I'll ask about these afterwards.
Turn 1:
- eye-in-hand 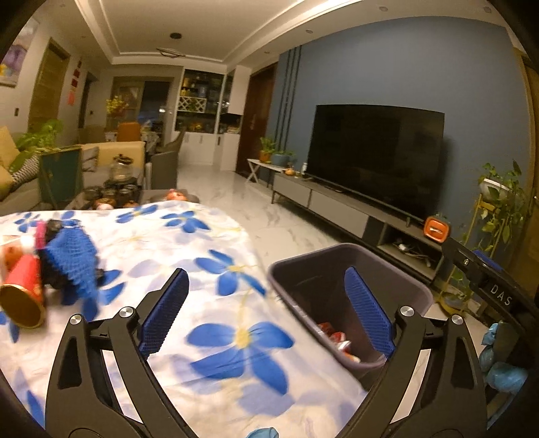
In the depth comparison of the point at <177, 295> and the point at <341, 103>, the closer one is the point at <177, 295>.
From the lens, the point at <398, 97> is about 1.31 metres away.
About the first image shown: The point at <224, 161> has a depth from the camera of 4.34 metres.
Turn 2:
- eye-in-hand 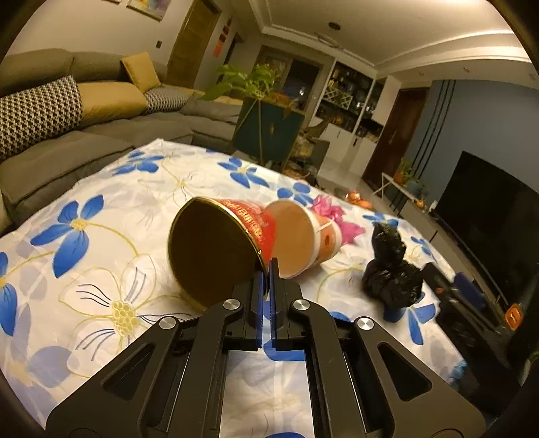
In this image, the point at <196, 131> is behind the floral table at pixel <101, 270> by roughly 1.25 metres.
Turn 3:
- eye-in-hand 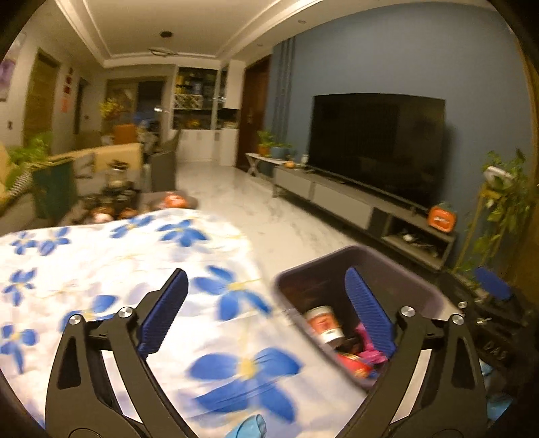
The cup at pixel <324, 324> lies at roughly 0.33 metres from the camera.
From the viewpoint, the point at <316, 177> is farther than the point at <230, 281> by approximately 1.69 metres.
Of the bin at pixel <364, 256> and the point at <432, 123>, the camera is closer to the bin at pixel <364, 256>.
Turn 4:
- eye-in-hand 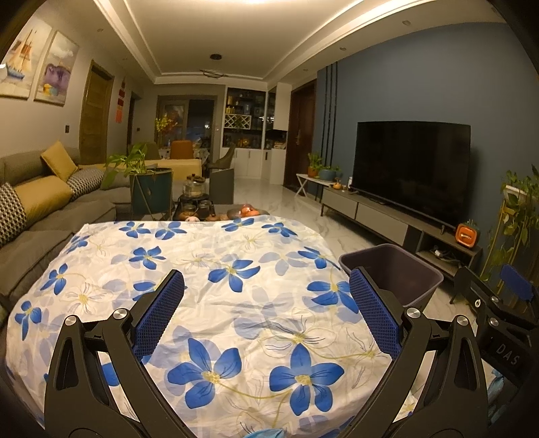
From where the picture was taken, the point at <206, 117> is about 4.55 metres away.
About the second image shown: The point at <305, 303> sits 0.08 metres from the camera.
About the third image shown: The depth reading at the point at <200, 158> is 4.60 metres.
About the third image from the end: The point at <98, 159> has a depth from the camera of 0.53 metres.
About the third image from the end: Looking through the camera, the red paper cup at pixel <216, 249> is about 0.15 metres away.
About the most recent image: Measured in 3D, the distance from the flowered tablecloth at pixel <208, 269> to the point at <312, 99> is 3.91 metres.
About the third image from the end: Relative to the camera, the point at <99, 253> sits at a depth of 0.12 metres.
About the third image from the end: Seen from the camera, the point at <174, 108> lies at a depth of 1.60 metres.
